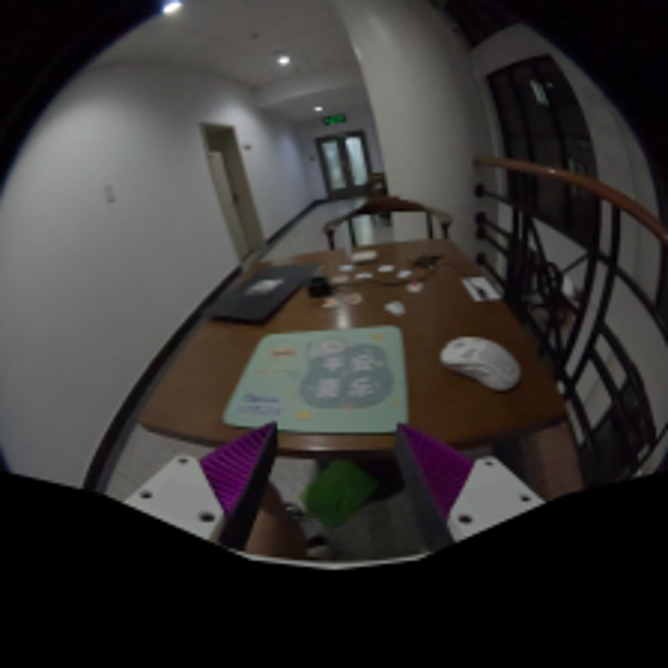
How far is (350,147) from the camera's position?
17.681 ft

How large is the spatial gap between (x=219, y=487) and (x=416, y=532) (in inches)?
36.59

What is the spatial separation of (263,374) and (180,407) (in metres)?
0.16

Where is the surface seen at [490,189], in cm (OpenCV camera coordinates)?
(111.0, -102.3, 139.0)

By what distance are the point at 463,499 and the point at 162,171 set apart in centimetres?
307.1

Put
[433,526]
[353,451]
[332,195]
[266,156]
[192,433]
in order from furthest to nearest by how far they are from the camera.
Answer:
[332,195]
[266,156]
[192,433]
[353,451]
[433,526]

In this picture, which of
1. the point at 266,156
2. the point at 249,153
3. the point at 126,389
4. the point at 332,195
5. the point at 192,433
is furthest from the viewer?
the point at 332,195

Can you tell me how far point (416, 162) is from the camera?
1.43 m

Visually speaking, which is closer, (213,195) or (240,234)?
(213,195)

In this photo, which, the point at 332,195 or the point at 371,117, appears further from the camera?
the point at 332,195

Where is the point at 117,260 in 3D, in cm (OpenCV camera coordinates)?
(-178.9, -59.6, 150.8)

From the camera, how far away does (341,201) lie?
250.94 inches

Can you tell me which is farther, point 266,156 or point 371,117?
point 371,117

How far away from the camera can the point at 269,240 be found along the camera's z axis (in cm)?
427.9

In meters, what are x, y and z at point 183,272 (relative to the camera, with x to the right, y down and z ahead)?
(-1.620, -0.647, 2.411)

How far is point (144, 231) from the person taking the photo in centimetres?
178.6

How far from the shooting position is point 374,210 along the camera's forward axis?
1.49 m

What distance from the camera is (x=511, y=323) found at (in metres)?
0.39

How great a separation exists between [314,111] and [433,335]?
6986mm

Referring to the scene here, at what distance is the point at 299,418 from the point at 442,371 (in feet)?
0.67

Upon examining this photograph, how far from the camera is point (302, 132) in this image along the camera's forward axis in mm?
5271

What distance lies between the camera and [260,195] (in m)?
3.92

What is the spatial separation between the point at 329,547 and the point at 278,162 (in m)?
5.73
